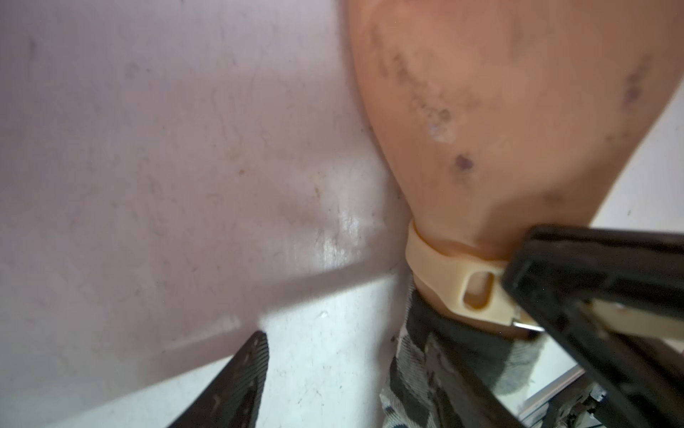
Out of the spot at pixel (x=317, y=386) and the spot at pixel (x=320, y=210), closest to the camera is the spot at pixel (x=320, y=210).
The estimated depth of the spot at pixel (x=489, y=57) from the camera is 0.063 meters.
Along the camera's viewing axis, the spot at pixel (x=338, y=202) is 0.094 meters out.
